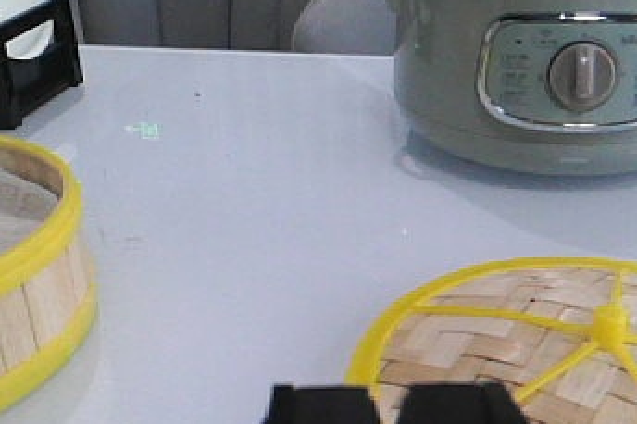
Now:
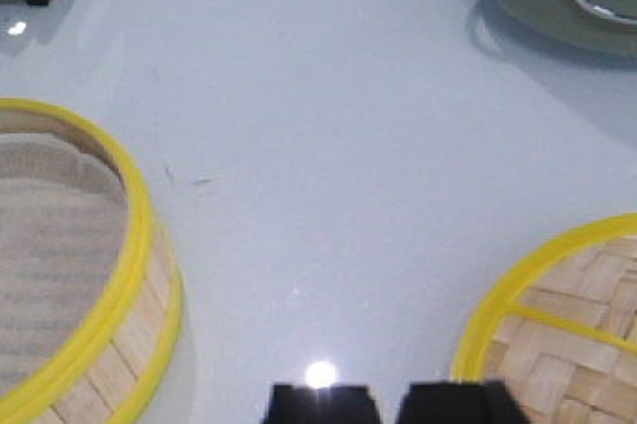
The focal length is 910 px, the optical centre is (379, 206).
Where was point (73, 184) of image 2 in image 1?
[10, 211]
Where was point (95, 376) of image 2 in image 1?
[0, 315]
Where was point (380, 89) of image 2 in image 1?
[312, 191]
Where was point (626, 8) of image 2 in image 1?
[530, 112]
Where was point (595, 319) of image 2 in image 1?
[493, 305]
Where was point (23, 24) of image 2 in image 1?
out of view
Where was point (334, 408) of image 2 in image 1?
on the gripper
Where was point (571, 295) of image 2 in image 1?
[473, 297]
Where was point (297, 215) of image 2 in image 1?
[221, 264]
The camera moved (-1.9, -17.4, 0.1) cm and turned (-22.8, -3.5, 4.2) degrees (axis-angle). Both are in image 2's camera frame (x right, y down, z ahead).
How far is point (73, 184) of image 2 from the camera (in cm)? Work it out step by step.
Same point in image 1: (10, 211)
Lens distortion: small
Without the rotation = (10, 211) rotated by (22.8, 3.5, -4.2) degrees = (37, -138)
Shift in y = -138 - 184 = -322 px
Pixels from centre = -138 - 206 = -344 px
Depth = (focal length * move down - pixels from centre * move ahead) / shift = (910 * (-17.4) - (-344) * 0.1) / (-322) = (-15834 - (-34.4)) / (-322) = -15799.6 / (-322) = 49.1 cm
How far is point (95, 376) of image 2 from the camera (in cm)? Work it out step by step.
Same point in image 1: (0, 315)
Lens distortion: small
Without the rotation = (0, 315) rotated by (22.8, 3.5, -4.2) degrees = (51, -26)
Shift in y = -26 - 376 = -402 px
Pixels from centre = -26 - 206 = -232 px
Depth = (focal length * move down - pixels from centre * move ahead) / shift = (910 * (-17.4) - (-232) * 0.1) / (-402) = (-15834 - (-23.2)) / (-402) = -15810.8 / (-402) = 39.3 cm
